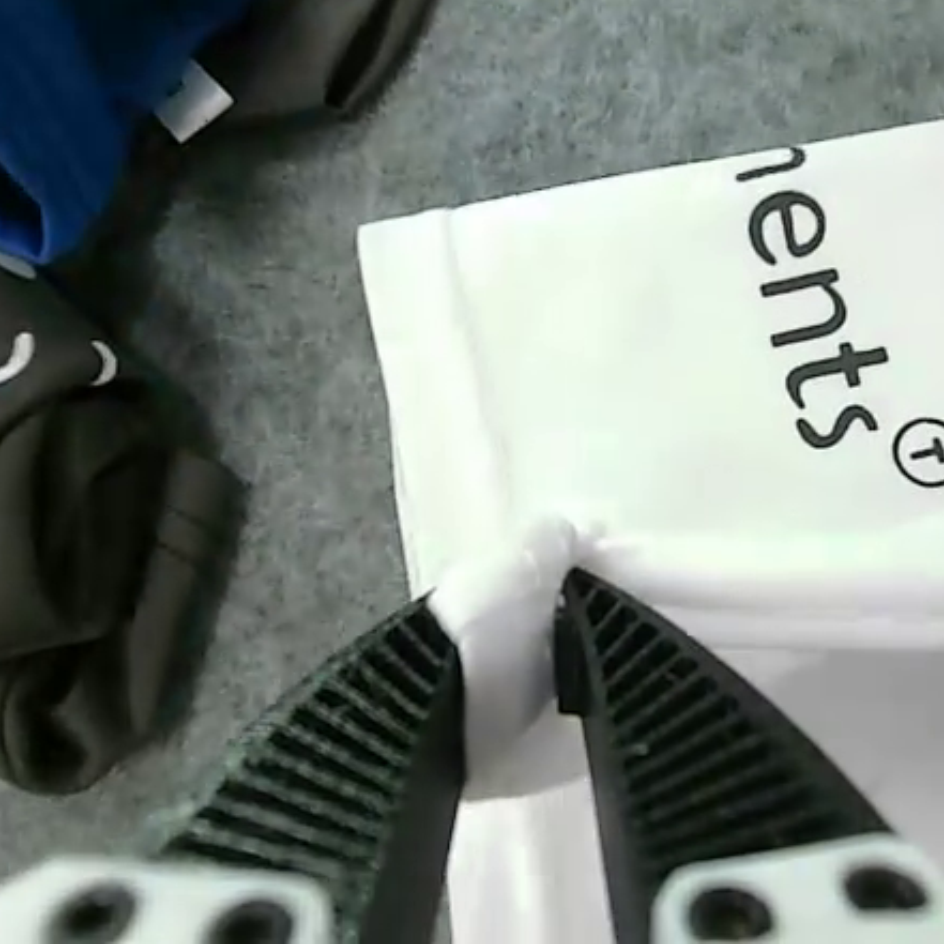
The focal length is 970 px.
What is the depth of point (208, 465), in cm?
18.1
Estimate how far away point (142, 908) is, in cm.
7.2
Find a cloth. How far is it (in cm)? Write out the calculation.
Location: (63, 531)
Opposite edges: (68, 307), (68, 788)
Size in the image = 788 − 307 = 481 px
Physical size ≈ 8.3 cm
Distance = focal length × physical size / size in the image = 970 × 8.3 / 481 = 16.7 cm
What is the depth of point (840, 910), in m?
0.072
